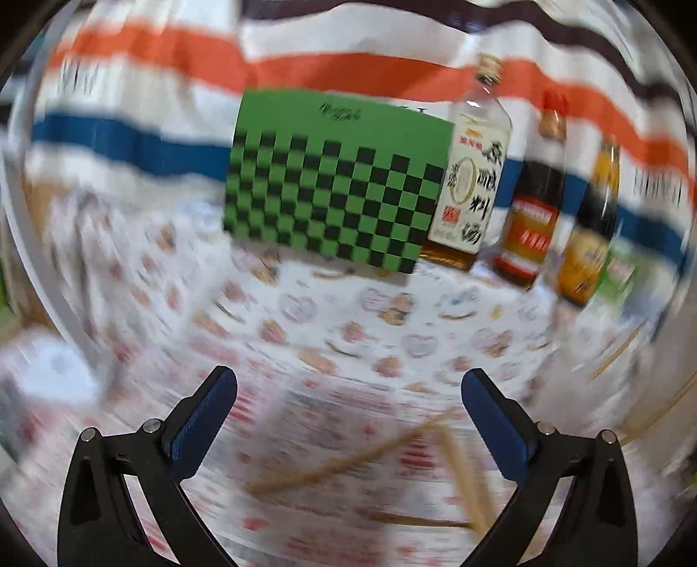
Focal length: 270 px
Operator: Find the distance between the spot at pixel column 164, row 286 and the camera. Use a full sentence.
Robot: The depth of the spot at pixel column 164, row 286 is 26.7 centimeters.
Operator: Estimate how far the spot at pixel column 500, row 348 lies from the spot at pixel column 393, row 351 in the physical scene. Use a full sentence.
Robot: The estimated distance from the spot at pixel column 500, row 348 to the spot at pixel column 393, row 351 is 12.7 centimeters.
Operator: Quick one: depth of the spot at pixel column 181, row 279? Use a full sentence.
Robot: The spot at pixel column 181, row 279 sits 26.0 centimeters from the camera.
